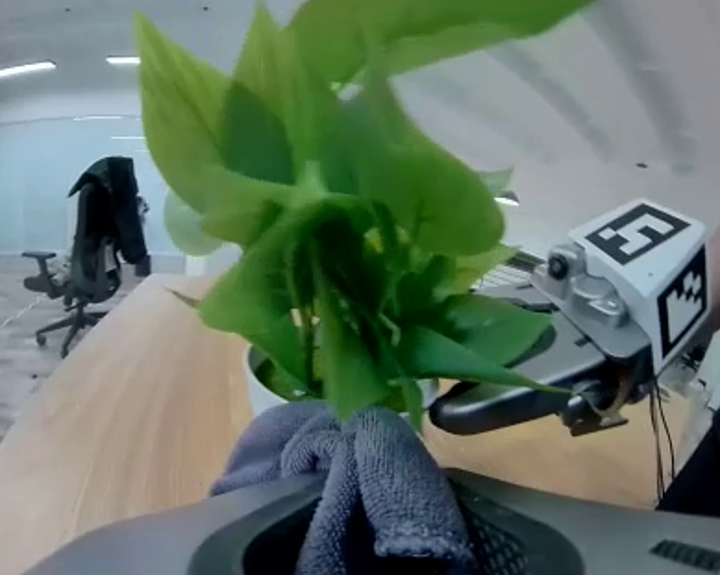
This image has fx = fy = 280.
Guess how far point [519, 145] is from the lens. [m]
about 4.810 m
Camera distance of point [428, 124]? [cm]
about 488.9 cm
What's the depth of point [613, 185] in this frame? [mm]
about 4045 mm
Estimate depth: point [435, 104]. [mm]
about 4354 mm
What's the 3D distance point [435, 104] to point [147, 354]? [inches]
about 212.8 in
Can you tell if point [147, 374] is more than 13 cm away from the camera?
yes
